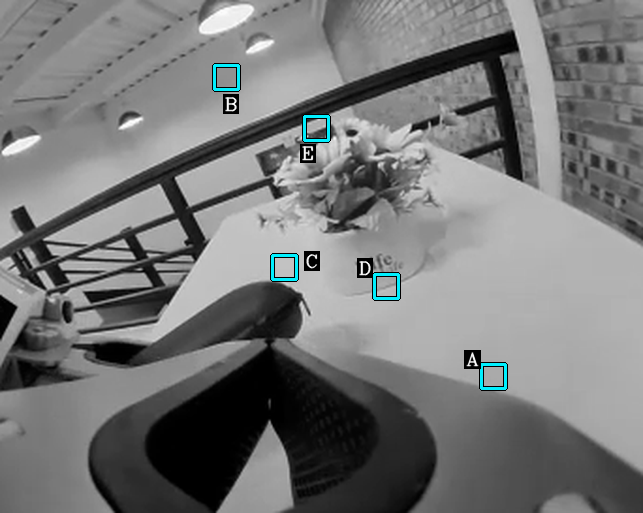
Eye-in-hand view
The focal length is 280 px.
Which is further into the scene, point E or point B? Of point E and point B, the more remote from the camera is point E.
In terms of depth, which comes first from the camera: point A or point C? Of point A and point C, nearest the camera position is point A.
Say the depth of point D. From where the picture was taken, point D is about 32.2 cm away.
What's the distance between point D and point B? The Euclidean distance from point D to point B measures 573.6 cm.
